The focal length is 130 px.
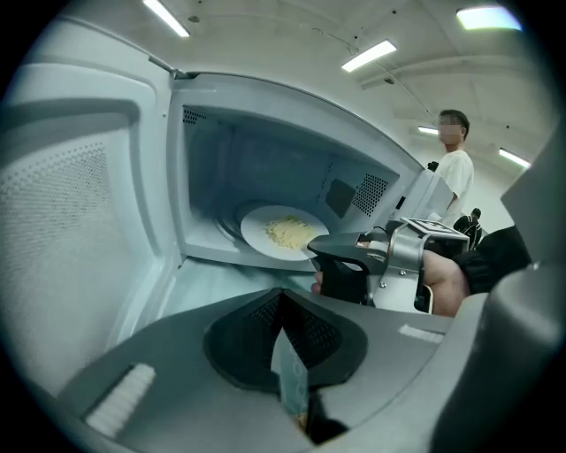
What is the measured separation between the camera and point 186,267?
188 mm

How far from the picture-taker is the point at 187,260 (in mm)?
199

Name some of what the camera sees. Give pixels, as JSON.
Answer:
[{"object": "plate", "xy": [256, 229]}, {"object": "microwave", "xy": [264, 119]}]
